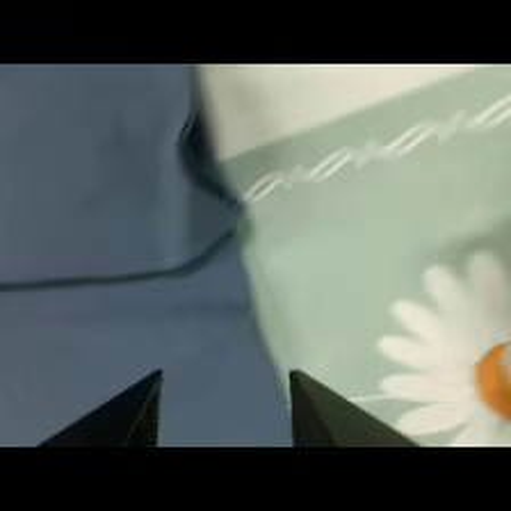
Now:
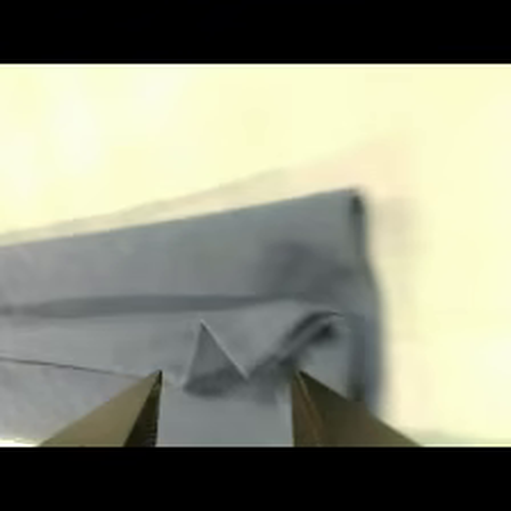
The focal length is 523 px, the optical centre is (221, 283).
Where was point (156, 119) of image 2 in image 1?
out of view
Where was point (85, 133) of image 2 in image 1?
out of view
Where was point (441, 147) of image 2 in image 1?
out of view
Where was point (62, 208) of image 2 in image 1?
out of view
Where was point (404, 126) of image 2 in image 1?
out of view
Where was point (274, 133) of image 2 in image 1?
out of view
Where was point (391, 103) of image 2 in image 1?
out of view
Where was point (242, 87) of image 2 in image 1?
out of view
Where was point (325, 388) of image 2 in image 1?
on the gripper
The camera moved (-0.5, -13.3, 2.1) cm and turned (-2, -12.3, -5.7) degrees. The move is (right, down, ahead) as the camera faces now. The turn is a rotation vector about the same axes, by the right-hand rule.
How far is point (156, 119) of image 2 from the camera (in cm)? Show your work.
Same point in image 1: out of view, so can't triangulate
Estimated depth ~ 26.5 cm
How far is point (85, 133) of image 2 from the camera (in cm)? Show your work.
Same point in image 1: out of view, so can't triangulate
Estimated depth ~ 30.2 cm
